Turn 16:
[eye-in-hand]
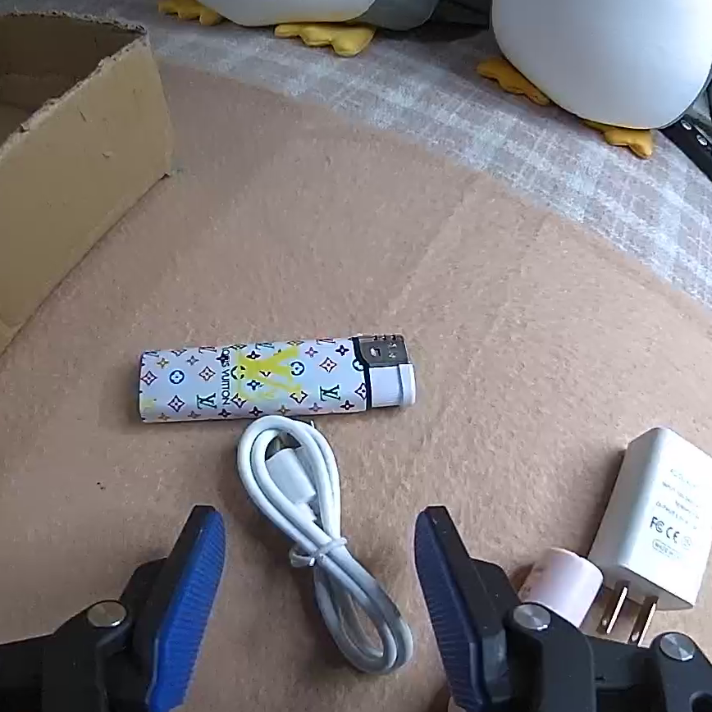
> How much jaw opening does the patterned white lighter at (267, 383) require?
0.022 meters
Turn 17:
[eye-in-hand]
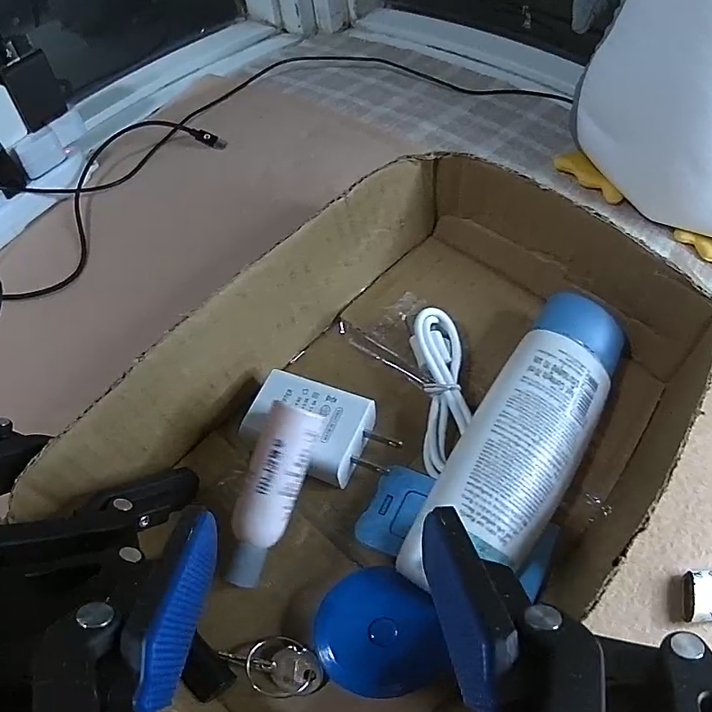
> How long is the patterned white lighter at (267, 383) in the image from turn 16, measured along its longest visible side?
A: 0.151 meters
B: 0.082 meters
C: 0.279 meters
B
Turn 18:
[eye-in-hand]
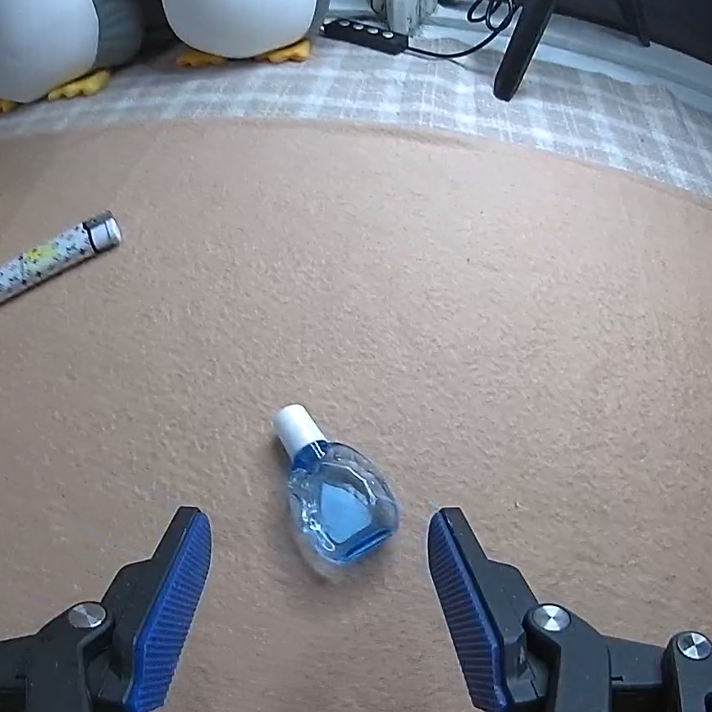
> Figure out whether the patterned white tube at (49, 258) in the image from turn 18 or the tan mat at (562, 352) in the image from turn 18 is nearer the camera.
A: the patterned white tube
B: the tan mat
B
